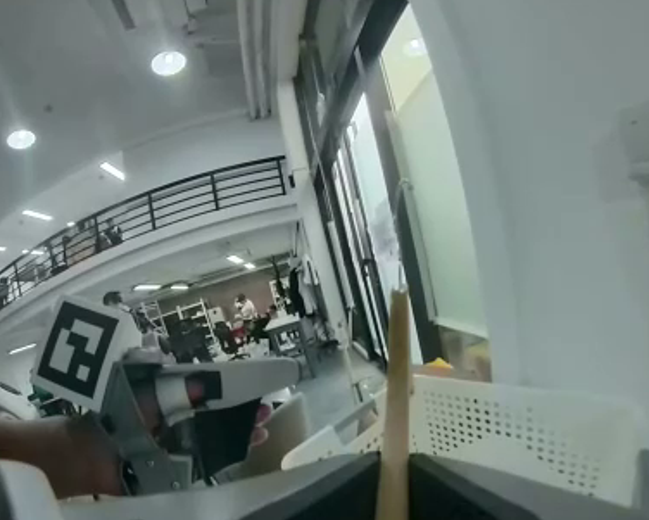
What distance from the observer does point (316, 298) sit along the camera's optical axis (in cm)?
414.4

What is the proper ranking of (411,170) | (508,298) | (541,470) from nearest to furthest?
(541,470) < (508,298) < (411,170)

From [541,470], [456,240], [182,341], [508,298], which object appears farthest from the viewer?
[182,341]

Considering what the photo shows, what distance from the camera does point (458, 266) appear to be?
3.812 feet

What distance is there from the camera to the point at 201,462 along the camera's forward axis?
17.7cm

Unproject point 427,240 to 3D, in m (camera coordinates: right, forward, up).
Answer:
(0.572, 1.424, 0.125)

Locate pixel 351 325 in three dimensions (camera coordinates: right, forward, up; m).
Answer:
(0.385, 3.887, -0.988)

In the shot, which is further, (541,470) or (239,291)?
(239,291)

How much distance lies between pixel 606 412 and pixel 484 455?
212 millimetres

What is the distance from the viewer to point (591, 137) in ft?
0.757

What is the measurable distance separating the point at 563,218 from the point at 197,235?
5.566 metres

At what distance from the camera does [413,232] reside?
1.481 m

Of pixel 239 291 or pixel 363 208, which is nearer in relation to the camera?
pixel 363 208

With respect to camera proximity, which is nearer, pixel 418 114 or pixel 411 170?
pixel 418 114

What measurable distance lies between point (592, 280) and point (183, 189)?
6052 millimetres

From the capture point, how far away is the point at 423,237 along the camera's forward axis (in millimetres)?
1453

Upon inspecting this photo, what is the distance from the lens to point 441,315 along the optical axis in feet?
4.629

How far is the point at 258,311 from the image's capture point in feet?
18.139

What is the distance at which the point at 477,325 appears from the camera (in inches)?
42.02

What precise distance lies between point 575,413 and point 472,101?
1.839ft

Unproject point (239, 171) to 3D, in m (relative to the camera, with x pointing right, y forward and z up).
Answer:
(-1.685, 5.312, 1.730)

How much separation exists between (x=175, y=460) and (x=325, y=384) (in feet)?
9.920

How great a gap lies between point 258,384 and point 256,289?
18.675 ft
